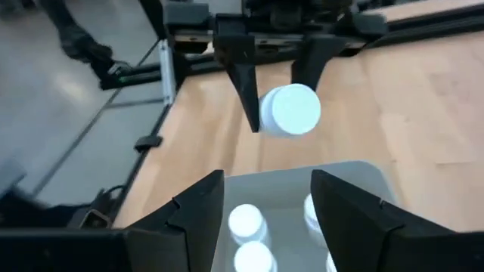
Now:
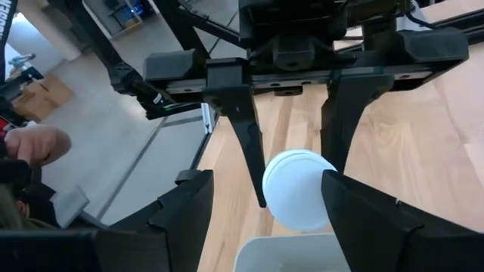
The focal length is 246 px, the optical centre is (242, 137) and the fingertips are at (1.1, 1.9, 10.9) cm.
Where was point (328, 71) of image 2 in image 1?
[302, 35]
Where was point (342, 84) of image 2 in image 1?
[313, 43]
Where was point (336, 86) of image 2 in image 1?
[309, 45]
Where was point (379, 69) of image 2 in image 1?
[335, 37]
